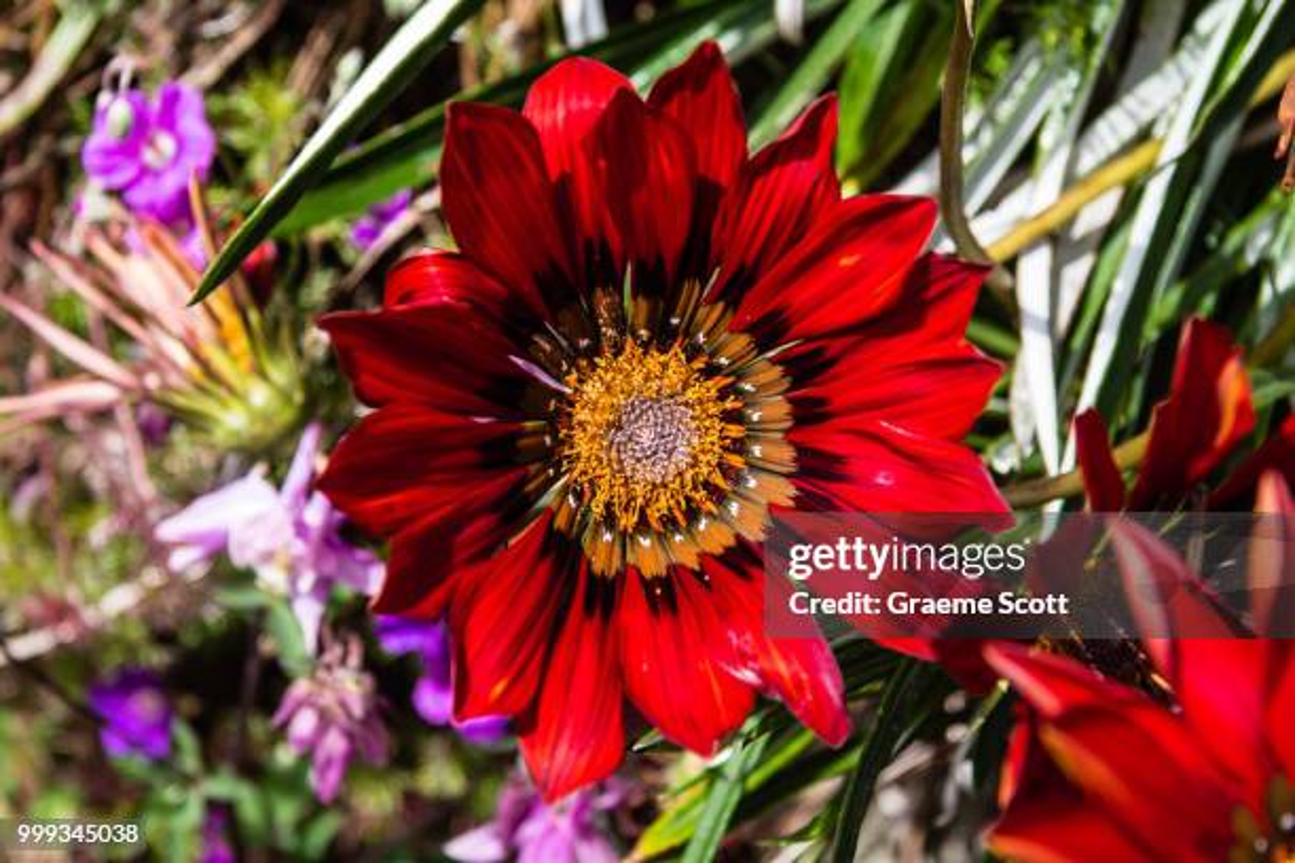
Which is the closer of the two, the red flower petal located at (1198, 654) or the purple flower located at (276, 538)? Tell me briefly. Answer: That would be the red flower petal.
Could you estimate how far the flower center disc located at (646, 436) is from the camera? Round it. Tell me briefly. Answer: Roughly 0.23 m.
Which one is farther, camera-wise: point (183, 394) or point (771, 379)? Tell me briefly. Answer: Point (183, 394) is more distant.
Point (593, 586) is less than 0.14 m from camera, true? True or false? Answer: false
